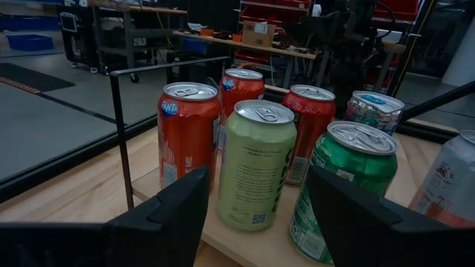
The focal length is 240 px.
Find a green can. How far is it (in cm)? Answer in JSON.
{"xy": [261, 132], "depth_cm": 19.7}
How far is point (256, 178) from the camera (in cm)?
21.3
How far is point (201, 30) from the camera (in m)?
2.851
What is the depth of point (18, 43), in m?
3.654
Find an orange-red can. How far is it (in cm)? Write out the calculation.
Position in the image: (188, 102)
Opposite edges: (159, 135), (217, 135)
Size in the image = 217 - 159 = 58 px
Actual size ≈ 5.9 cm
Depth = focal length × actual size / size in the image = 240 × 5.9 / 58 = 24.4 cm
